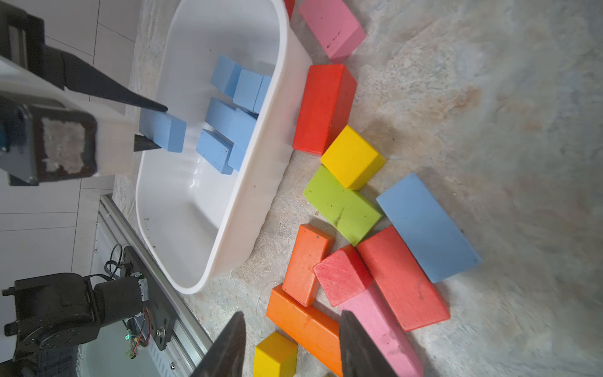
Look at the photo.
Which piece, right or left, would the long matte sky-blue brick located at column 444, row 254 land in if the picture were sliced top to bottom at a point between the yellow cube located at column 350, row 159 and the long matte sky-blue brick located at column 444, row 254?
=> right
Reading this photo right to left, which comes first, the yellow cube located at column 350, row 159 or the long matte sky-blue brick located at column 444, row 254?
=> the long matte sky-blue brick
If this photo were mirrored horizontally, on which side of the green brick located at column 348, row 211 would the gripper appear, right or left?
=> right
